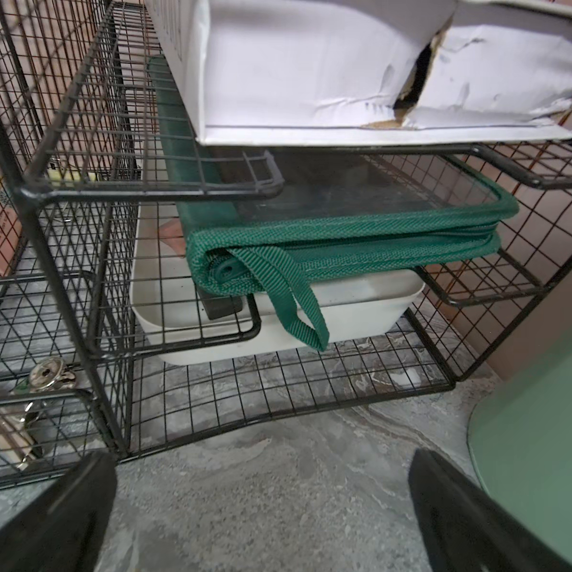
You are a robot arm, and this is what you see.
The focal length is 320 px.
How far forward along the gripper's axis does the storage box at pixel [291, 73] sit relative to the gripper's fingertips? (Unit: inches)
about 2.2 inches
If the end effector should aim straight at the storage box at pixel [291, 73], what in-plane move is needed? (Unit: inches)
right 0.2 inches, up 3.9 inches
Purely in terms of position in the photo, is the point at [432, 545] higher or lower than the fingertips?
lower
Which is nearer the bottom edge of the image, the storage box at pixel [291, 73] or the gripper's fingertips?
the gripper's fingertips
